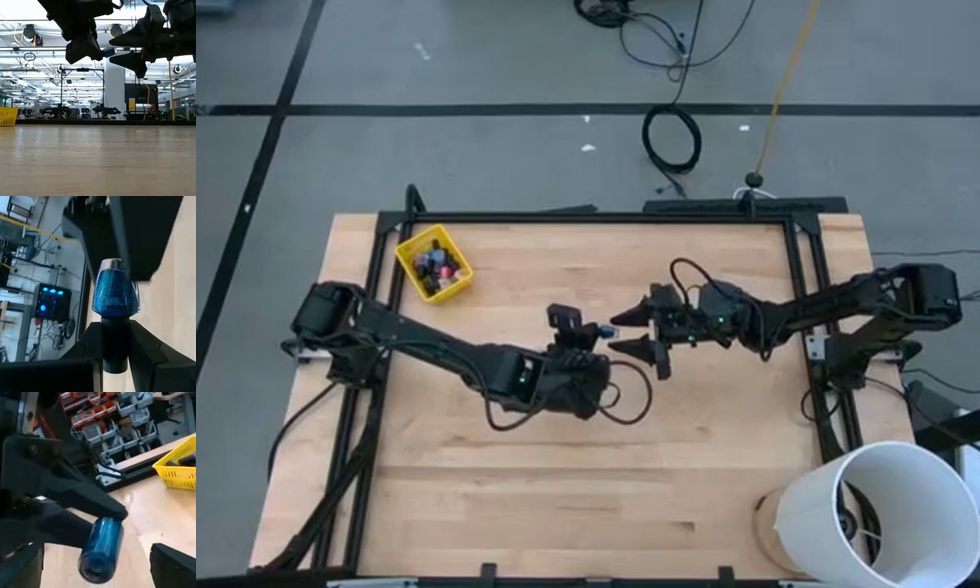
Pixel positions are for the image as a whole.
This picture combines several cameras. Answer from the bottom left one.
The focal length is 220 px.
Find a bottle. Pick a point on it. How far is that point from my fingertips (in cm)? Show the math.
Where the fingertips would meet: pixel (94, 549), depth ≈ 10.9 cm
Bottle: pixel (99, 548), depth ≈ 10.3 cm
Forward = object depth - fingertip depth = 10.3 - 10.9 = -0.6 cm
Right of the fingertips ≈ 0.2 cm
Down from the fingertips ≈ -0.1 cm
Straight-line distance = √(forward² + right² + down²) = √((-0.6)² + 0.2² + (-0.1)²) = 0.6 cm
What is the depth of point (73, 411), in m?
2.095
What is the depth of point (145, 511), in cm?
43.3
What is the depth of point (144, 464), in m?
0.583
